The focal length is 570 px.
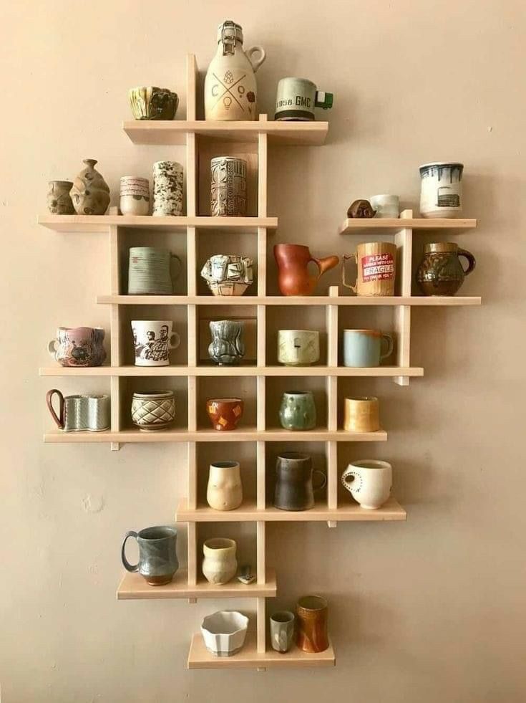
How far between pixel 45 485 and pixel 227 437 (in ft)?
1.36

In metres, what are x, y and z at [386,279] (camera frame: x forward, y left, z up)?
(1.08, -0.23, 0.14)

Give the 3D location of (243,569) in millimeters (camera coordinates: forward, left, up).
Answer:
(1173, 40, -451)

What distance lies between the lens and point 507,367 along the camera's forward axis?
3.93 ft

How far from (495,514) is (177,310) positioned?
2.63 feet

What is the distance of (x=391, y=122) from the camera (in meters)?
1.16

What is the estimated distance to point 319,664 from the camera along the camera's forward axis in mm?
1120

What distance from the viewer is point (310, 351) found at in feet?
3.55

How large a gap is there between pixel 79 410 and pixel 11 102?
2.09 ft

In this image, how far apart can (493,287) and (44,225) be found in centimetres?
91

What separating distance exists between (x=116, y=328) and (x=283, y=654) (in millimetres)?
729

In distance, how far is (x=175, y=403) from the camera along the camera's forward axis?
1.17 m

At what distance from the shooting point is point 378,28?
115cm

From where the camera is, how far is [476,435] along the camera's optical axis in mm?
1202

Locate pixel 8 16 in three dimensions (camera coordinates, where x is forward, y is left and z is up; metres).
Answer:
(1.14, 0.51, 0.67)

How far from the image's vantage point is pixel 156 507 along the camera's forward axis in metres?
1.19

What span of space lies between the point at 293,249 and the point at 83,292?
444 millimetres

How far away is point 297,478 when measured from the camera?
1098 mm
